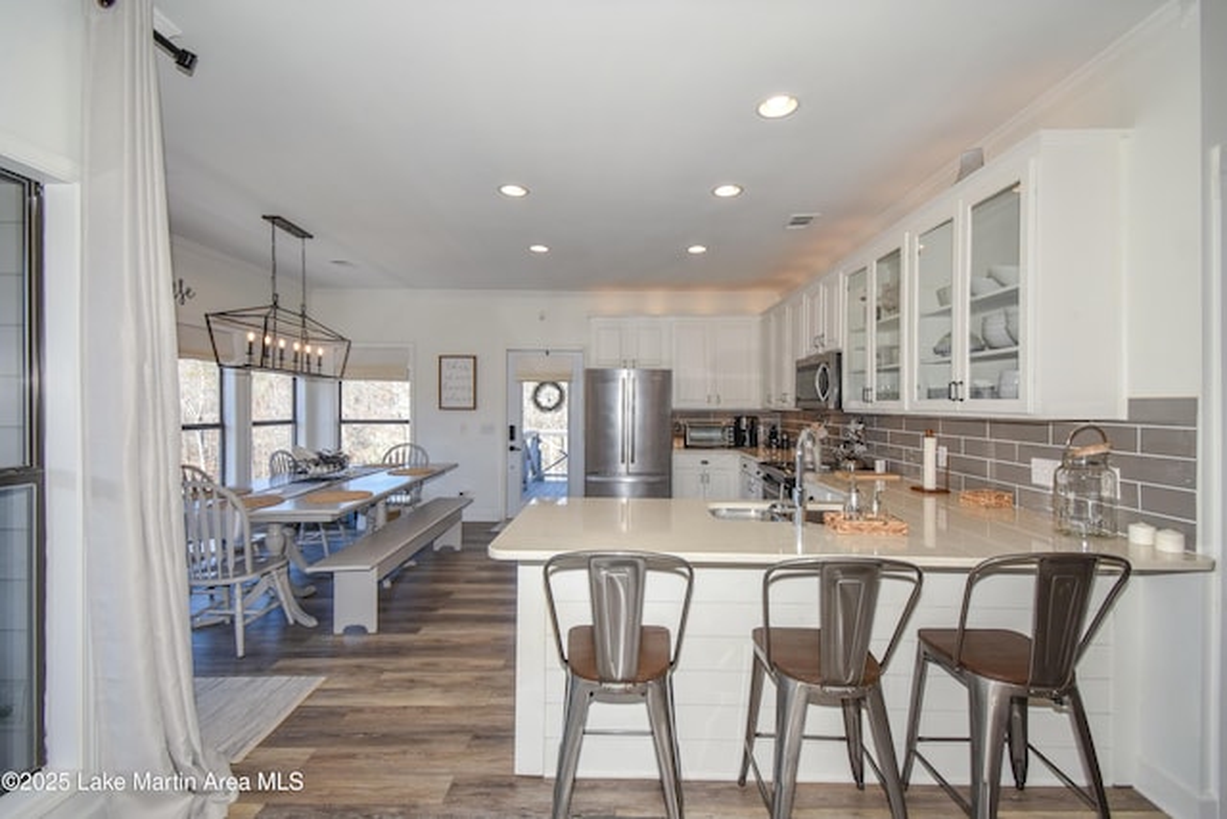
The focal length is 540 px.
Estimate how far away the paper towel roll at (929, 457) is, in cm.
291.2
